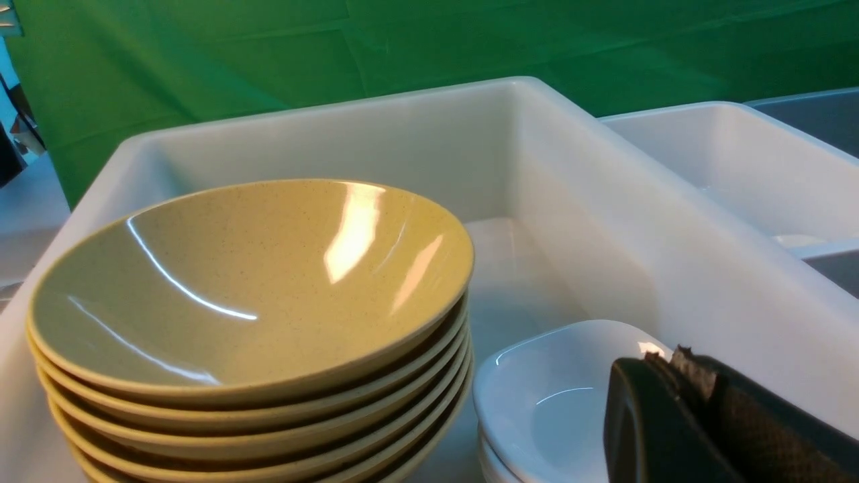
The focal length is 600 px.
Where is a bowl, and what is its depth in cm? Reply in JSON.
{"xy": [243, 297], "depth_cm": 40.3}
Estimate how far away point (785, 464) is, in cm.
8.5
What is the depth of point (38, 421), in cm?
29.2
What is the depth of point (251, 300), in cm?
40.4
